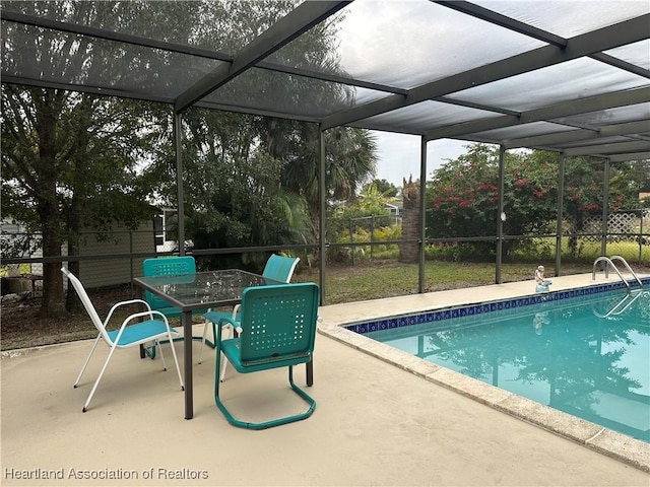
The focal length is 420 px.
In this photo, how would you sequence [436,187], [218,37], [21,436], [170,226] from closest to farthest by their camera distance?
[21,436] < [218,37] < [170,226] < [436,187]

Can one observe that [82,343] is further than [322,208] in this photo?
No

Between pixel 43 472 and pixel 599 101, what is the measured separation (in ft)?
17.0

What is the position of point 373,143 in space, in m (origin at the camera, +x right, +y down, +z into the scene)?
(1.05, -2.18, 9.13)

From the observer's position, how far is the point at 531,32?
2.70m

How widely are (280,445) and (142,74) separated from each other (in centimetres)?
323

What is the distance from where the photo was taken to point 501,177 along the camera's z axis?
7133 millimetres

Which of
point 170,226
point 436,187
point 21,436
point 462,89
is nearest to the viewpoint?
point 21,436

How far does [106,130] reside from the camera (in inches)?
199

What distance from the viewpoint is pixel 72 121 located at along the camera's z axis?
15.9 feet

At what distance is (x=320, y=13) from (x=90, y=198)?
13.0 feet

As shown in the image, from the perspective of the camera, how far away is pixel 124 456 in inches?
77.5

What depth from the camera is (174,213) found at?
5645 mm

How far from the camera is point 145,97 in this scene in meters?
4.19

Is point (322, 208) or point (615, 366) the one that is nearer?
point (615, 366)

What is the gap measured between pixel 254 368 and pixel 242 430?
332 millimetres

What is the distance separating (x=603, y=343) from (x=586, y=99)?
2715 millimetres

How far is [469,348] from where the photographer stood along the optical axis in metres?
4.54

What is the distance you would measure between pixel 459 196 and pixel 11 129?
374 inches

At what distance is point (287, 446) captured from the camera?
80.3 inches

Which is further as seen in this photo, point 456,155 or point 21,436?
point 456,155

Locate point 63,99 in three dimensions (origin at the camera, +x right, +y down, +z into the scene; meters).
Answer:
(-3.04, -1.67, 4.86)

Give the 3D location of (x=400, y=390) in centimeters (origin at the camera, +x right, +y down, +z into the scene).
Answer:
(50, 97, 276)
